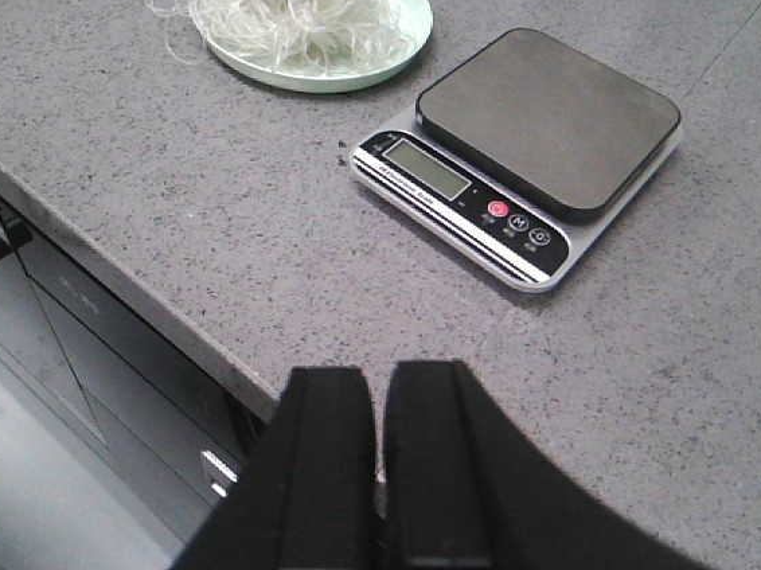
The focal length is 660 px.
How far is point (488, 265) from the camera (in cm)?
36.2
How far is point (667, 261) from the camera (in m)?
0.405
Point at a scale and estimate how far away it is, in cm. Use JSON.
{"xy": [519, 156], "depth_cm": 39.9}
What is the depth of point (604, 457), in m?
0.320
